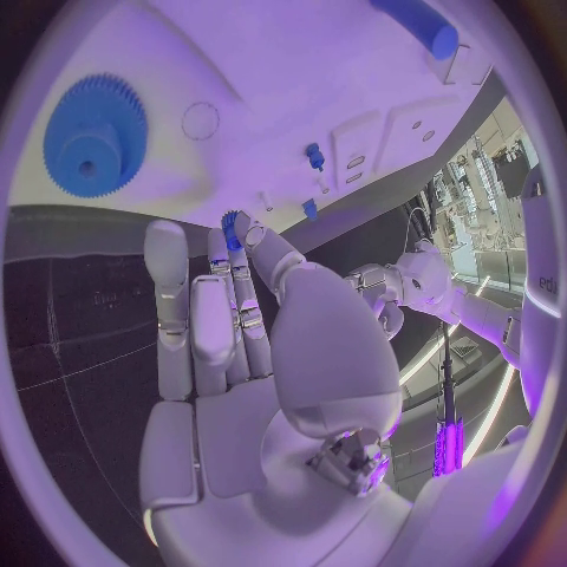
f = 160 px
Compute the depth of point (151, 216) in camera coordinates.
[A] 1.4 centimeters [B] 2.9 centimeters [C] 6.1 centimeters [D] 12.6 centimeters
D
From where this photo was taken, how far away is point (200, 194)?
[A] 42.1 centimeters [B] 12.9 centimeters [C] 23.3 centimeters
B
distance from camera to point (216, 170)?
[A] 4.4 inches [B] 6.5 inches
A
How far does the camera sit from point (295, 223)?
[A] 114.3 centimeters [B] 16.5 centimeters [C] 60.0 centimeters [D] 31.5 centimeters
D
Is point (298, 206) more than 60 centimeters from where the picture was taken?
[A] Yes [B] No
B
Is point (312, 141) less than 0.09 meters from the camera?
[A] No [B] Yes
A
